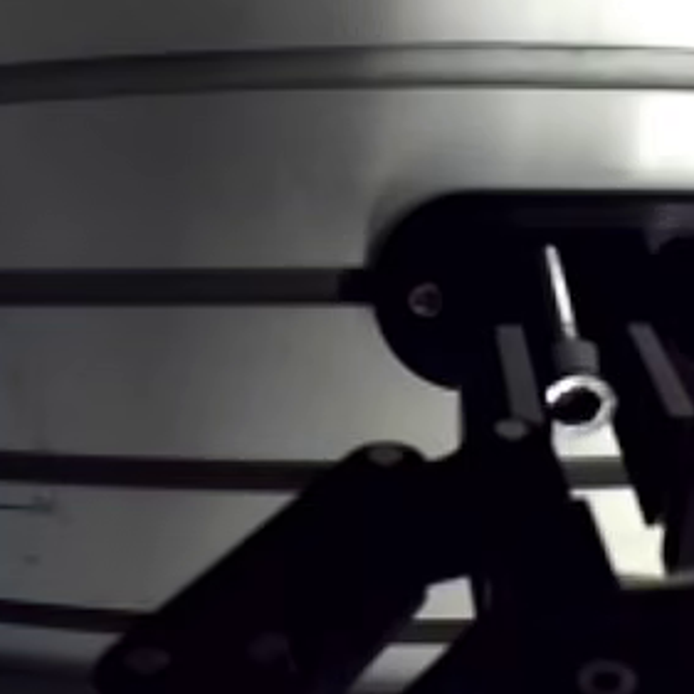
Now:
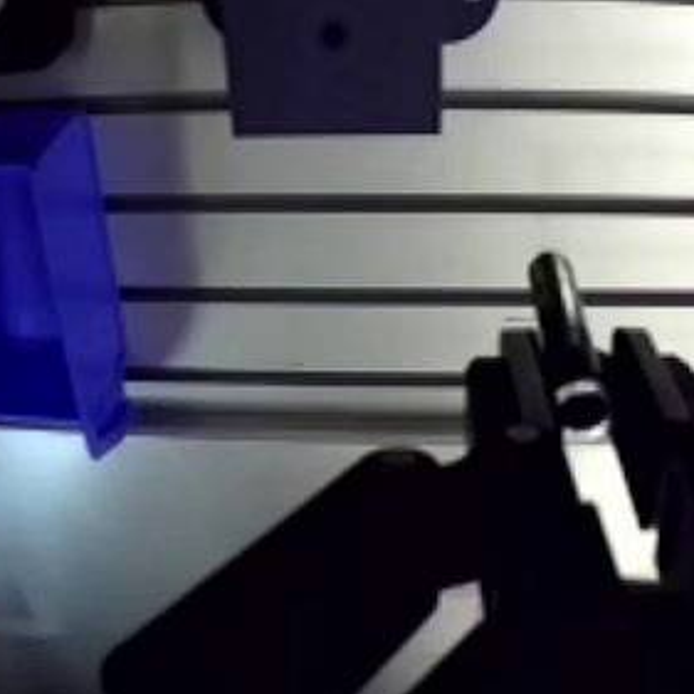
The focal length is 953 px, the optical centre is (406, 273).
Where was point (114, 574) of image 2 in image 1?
out of view
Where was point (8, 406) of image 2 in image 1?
out of view
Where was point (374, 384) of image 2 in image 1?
out of view
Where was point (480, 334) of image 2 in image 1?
out of view
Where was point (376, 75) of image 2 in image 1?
out of view
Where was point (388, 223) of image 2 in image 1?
out of view
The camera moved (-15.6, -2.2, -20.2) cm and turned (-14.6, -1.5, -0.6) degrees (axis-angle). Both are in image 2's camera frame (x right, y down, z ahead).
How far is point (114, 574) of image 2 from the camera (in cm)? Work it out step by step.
Same point in image 1: out of view, so can't triangulate
Estimated depth ≈ 55.5 cm
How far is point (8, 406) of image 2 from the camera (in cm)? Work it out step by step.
Same point in image 1: out of view, so can't triangulate
Estimated depth ≈ 45.6 cm
